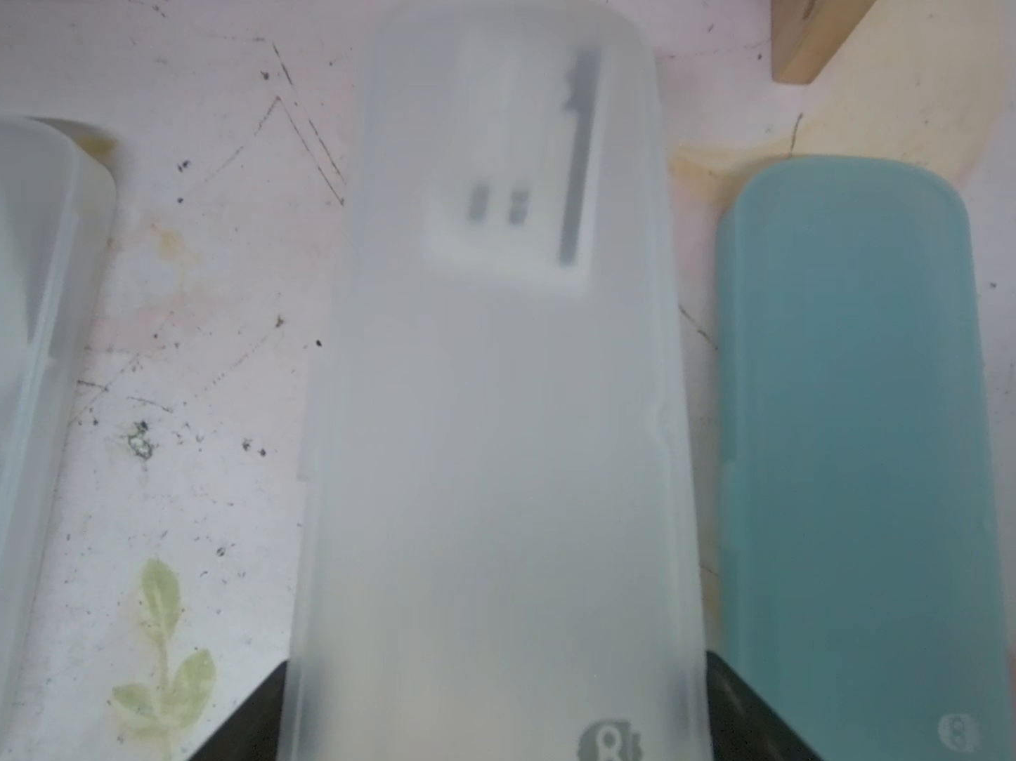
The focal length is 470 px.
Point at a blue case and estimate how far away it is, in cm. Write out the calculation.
Position in the image: (857, 566)
Edges: (722, 514), (991, 492)
Size in the image = √((991 − 722)² + (514 − 492)²) = 270 px
Physical size ≈ 7.8 cm
Distance = focal length × physical size / size in the image = 470 × 7.8 / 270 = 13.6 cm
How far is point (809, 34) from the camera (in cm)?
16.1
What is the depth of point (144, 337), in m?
0.176
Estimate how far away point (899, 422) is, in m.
0.144
